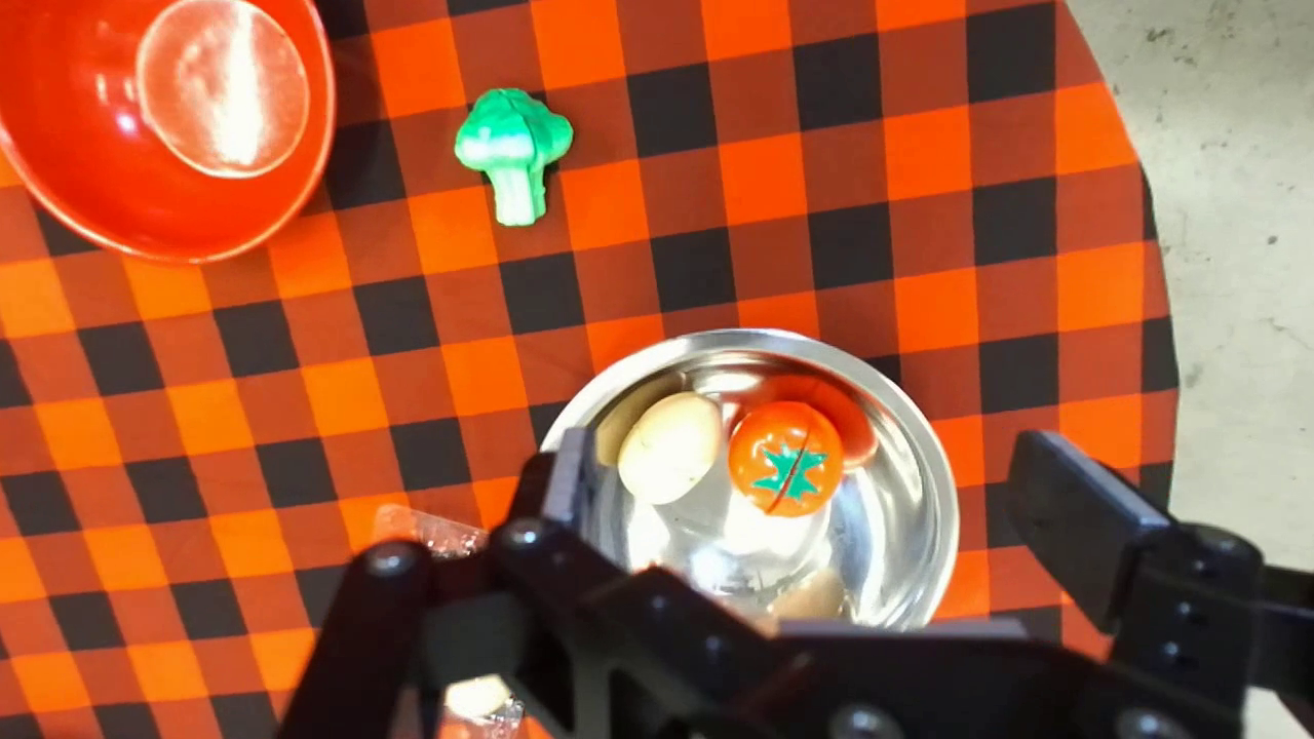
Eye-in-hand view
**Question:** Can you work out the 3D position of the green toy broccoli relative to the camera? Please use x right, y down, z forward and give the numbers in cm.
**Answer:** (-6.3, -9.5, 33.1)

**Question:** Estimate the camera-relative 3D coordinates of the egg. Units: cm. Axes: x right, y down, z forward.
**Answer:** (0.7, 3.9, 38.0)

